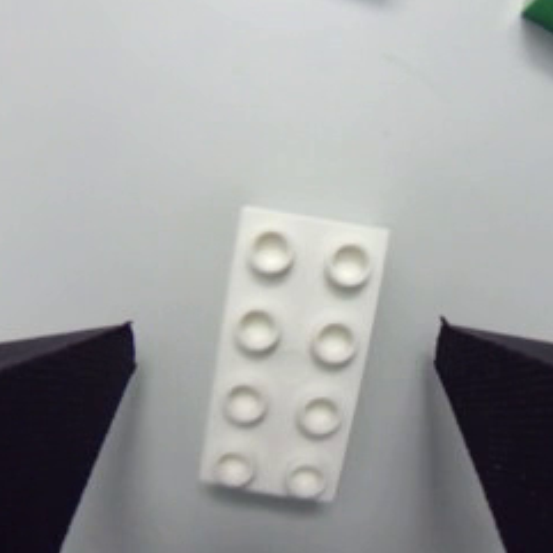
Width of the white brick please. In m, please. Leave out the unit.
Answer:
0.031
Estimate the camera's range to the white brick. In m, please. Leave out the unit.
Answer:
0.101
